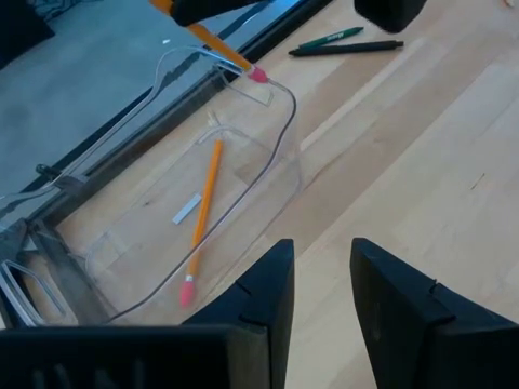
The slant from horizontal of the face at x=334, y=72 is 0 deg.
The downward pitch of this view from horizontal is 57 deg.
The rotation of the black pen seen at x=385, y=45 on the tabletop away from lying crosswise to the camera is 11 deg.
